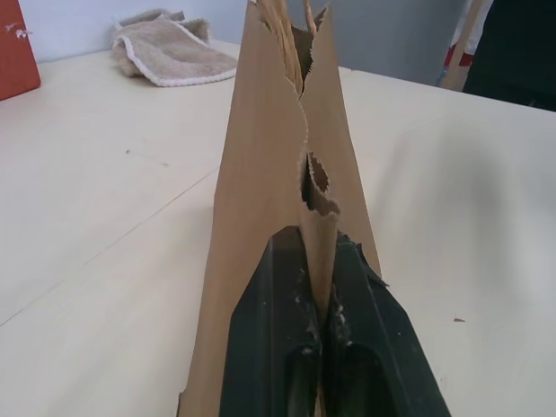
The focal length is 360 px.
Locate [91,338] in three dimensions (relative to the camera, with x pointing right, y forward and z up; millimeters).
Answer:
(-101, 190, -70)

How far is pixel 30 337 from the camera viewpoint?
0.188 meters

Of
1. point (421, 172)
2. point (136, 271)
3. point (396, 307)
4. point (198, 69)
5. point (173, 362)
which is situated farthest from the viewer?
point (198, 69)

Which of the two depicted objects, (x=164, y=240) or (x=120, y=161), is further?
(x=120, y=161)

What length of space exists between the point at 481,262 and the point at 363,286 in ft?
0.779

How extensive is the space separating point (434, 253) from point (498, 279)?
4.5cm

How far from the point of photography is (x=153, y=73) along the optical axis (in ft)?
1.587

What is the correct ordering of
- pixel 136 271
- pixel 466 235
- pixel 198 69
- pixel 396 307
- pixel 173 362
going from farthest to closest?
pixel 198 69 > pixel 466 235 > pixel 136 271 > pixel 173 362 > pixel 396 307

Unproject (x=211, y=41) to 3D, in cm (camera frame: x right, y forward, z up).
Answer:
(-13.0, 69.3, 32.8)

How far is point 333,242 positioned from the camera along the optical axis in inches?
2.79

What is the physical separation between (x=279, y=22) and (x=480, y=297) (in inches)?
8.66

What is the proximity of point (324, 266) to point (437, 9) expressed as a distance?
3.279 ft

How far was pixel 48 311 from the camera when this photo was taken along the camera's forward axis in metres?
0.200

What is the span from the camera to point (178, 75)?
504mm

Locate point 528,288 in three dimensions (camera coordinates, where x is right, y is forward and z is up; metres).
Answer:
(0.173, 0.242, -0.056)

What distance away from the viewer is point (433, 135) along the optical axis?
428 millimetres

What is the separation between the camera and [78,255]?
235 mm

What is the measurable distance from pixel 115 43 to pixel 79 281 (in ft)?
1.393

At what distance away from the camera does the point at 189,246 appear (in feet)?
0.824

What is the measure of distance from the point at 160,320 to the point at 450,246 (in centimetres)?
21.5

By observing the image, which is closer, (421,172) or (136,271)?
(136,271)

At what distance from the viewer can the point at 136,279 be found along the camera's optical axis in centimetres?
22.4

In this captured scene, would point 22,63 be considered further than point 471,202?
Yes
